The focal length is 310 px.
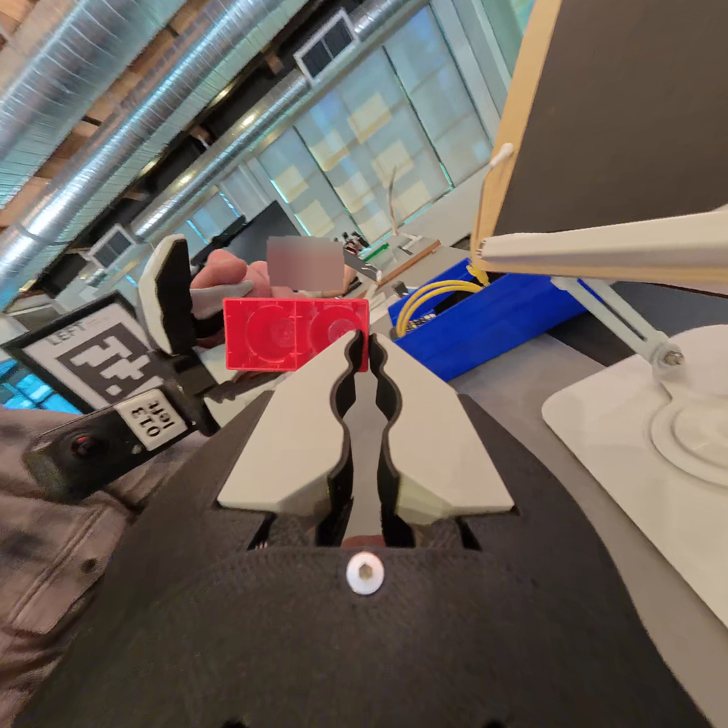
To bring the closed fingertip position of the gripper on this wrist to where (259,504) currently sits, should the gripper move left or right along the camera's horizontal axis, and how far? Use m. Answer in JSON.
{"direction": "left", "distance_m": 0.022}

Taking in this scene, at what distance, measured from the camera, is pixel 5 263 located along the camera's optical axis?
3.077 meters

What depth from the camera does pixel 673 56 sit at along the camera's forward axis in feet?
0.412

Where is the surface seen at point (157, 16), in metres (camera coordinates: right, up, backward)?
(-1.350, 2.274, -2.000)

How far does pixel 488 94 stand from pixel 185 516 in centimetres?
577.0

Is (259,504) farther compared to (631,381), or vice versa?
(631,381)

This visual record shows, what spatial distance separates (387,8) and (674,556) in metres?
5.110

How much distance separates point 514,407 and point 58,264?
6.626m

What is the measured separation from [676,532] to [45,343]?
3.263ft

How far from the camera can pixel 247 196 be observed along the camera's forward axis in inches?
180.25

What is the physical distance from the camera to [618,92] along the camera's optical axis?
14.9cm

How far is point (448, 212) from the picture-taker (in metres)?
4.672

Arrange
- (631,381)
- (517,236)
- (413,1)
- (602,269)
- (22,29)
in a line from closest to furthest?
1. (602,269)
2. (517,236)
3. (631,381)
4. (22,29)
5. (413,1)

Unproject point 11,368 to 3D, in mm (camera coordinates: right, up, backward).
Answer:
(-5500, -74, -4761)

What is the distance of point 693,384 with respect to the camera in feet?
0.766

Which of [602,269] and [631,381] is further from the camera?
[631,381]

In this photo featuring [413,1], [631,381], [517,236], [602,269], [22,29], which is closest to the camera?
[602,269]

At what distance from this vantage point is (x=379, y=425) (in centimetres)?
46.9

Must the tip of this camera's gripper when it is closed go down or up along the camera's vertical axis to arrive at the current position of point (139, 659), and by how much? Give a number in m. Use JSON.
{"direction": "down", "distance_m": 0.054}

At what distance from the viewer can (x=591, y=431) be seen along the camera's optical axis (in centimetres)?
25.5

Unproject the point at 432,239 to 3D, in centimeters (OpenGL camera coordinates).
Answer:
(43.8, 79.2, -194.3)

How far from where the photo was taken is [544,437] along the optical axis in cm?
28.2

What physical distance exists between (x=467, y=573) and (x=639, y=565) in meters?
0.207

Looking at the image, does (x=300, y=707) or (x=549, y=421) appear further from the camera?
(x=549, y=421)

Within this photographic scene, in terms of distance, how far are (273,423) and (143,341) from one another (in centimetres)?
88.4

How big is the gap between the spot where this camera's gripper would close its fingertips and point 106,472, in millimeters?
182

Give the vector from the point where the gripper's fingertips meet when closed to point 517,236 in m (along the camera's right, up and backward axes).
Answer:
(0.093, 0.063, -0.034)
